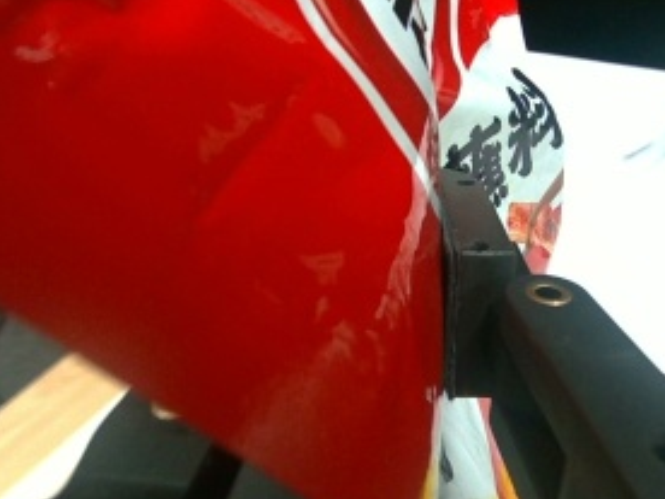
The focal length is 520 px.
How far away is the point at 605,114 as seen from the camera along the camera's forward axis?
47.4cm

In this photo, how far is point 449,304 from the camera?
0.283 ft

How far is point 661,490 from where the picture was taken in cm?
4.4

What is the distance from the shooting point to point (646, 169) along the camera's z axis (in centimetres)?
40.6

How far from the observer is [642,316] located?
313 mm

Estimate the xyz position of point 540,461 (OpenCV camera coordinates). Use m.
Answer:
(0.029, 0.030, 0.071)

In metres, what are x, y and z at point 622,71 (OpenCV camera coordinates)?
(0.310, -0.191, 0.522)

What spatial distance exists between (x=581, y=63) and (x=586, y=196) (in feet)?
0.774

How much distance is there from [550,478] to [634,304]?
0.302 m

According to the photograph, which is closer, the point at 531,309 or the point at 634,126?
the point at 531,309

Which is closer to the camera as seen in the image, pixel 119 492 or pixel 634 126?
pixel 119 492

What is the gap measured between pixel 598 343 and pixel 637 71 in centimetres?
57.3

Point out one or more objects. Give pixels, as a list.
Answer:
- red bag (179, 189)

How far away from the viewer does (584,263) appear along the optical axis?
355mm

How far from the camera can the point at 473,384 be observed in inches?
3.55

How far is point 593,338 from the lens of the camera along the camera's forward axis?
0.212 ft

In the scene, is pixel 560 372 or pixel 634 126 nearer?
pixel 560 372

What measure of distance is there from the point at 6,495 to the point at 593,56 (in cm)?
70.1
